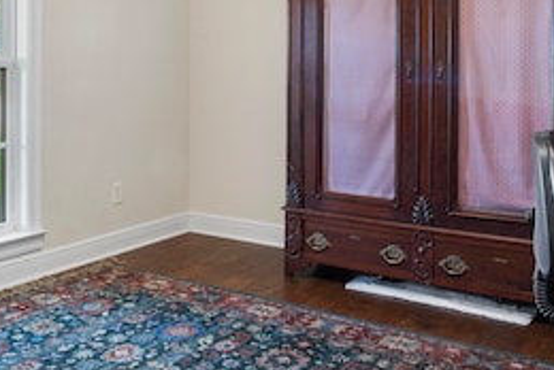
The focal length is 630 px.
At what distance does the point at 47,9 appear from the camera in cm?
343

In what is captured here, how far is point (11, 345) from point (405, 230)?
6.66ft

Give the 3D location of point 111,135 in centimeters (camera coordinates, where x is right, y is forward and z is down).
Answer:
(-109, 402, -33)

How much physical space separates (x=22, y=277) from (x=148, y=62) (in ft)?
5.43

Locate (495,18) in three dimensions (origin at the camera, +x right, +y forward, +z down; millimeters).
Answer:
(1066, 3217, -844)

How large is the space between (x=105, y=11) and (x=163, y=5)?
58cm

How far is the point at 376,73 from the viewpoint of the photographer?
3510mm

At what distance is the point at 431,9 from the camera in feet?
10.8

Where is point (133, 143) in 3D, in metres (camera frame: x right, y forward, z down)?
(-0.99, 4.20, -0.29)

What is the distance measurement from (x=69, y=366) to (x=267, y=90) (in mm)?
2434

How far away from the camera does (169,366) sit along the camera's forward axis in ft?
8.52

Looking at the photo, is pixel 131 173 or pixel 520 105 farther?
pixel 131 173

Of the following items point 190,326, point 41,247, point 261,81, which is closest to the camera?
point 190,326

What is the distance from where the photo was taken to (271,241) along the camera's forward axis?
4.49 meters

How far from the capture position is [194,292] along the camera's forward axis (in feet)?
11.3

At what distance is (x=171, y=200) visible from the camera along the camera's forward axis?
4.61 m

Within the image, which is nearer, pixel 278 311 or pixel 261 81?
pixel 278 311

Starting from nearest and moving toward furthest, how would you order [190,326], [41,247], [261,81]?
1. [190,326]
2. [41,247]
3. [261,81]

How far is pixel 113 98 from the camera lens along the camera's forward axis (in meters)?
4.00

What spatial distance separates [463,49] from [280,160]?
5.06ft

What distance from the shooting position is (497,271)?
3.34 meters

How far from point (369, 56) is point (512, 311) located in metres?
1.45
